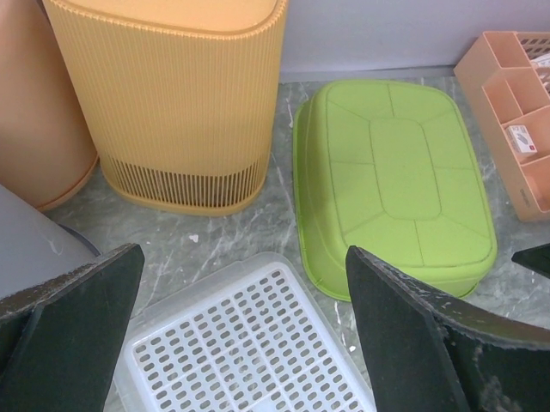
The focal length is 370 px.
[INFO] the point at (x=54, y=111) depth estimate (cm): 36.7
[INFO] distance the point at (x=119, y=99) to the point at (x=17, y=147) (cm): 12.1
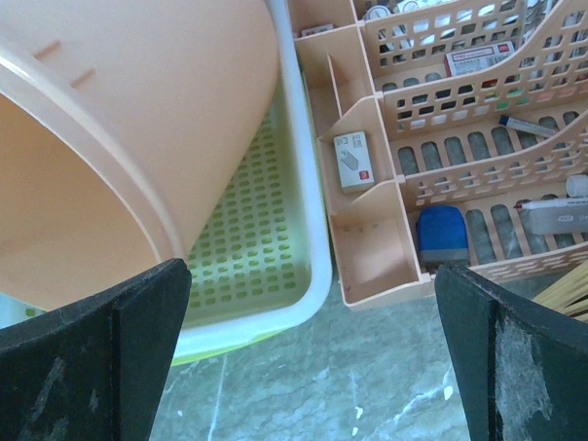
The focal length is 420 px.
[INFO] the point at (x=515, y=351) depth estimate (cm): 8.3
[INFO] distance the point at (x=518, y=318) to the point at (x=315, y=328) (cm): 31.9
